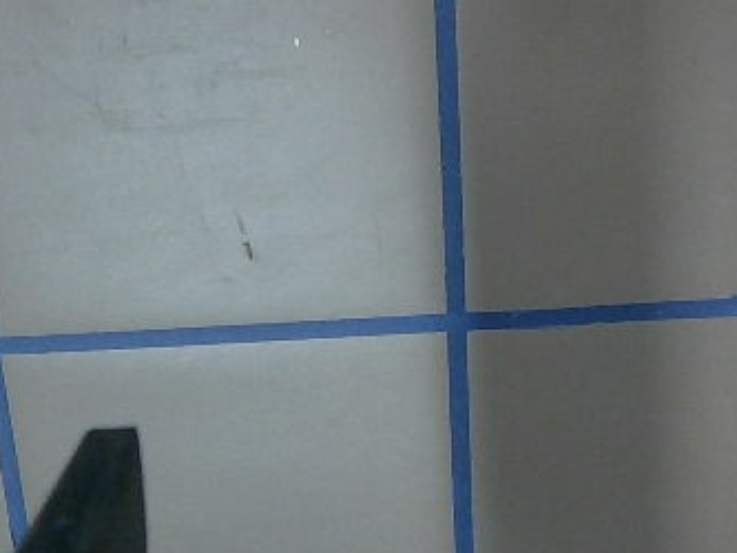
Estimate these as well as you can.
<question>Tell me the distance from the viewpoint to the point at (428, 215).
[1] 112 centimetres
[2] 536 centimetres
[3] 245 centimetres
[4] 51 centimetres</question>
<answer>4</answer>
<question>Tell me the distance from the viewpoint to the point at (344, 158).
[1] 27 centimetres
[2] 15 centimetres
[3] 8 centimetres
[4] 50 centimetres</question>
<answer>4</answer>
<question>Tell me the distance from the viewpoint to the point at (348, 463).
[1] 56 centimetres
[2] 30 centimetres</question>
<answer>1</answer>
<question>Tell me the distance from the viewpoint to the point at (530, 224).
[1] 110 centimetres
[2] 51 centimetres</question>
<answer>2</answer>
<question>Tell me the distance from the viewpoint to the point at (527, 173).
[1] 24 centimetres
[2] 6 centimetres
[3] 12 centimetres
[4] 50 centimetres</question>
<answer>4</answer>
<question>Tell me the distance from the viewpoint to the point at (656, 144).
[1] 50 centimetres
[2] 72 centimetres
[3] 105 centimetres</question>
<answer>1</answer>
<question>I'd like to know the distance between the point at (527, 173) and the point at (656, 144).
[1] 11 centimetres
[2] 6 centimetres
[3] 20 centimetres
[4] 4 centimetres</question>
<answer>2</answer>
